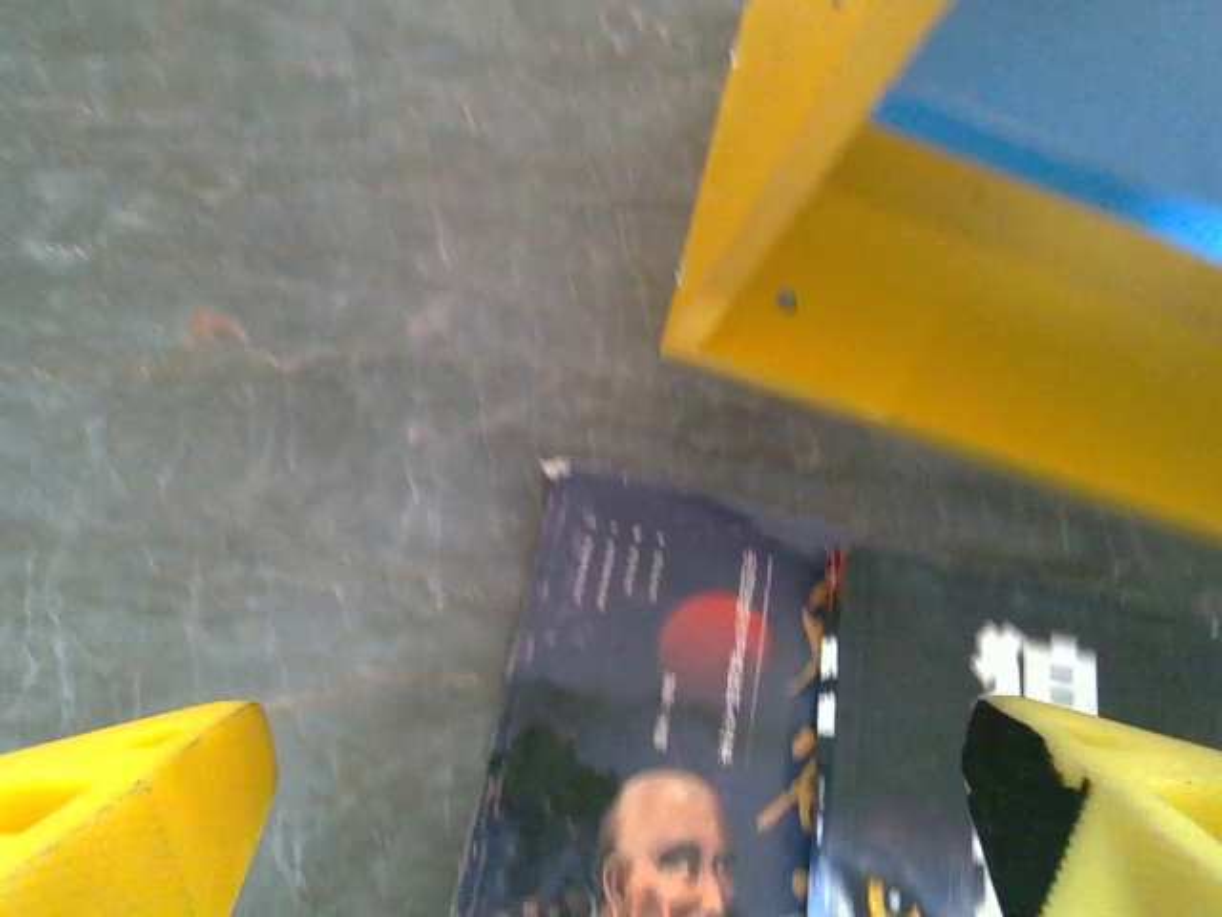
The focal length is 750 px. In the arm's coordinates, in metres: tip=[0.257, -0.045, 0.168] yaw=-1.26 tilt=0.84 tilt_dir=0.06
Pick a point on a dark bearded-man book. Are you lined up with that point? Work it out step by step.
Dark bearded-man book: at (659, 755)
Where the gripper would land, going straight down: (485, 736)
Gap right in the image ≈ 0.053 m
Gap up in the image ≈ -0.005 m
Image right, in the arm's axes = (cos(yaw), sin(yaw)) = (cos(-1.26), sin(-1.26)) = (0.306, -0.952)
Image up, in the arm's axes = (-sin(yaw), cos(yaw)) = (0.952, 0.306)
Move = gap right × image right + gap up × image up = 0.053 × (0.306, -0.952) + (-0.005) × (0.952, 0.306) = (0.011, -0.052) m
Goal = tip + move = (0.257, -0.045) + (0.011, -0.052) = (0.268, -0.097) m
Length of the move = √(0.011² + (-0.052)²) = 0.053 m
Lined up (within 0.02 m)? 0.053 ≥ 0.02, so no
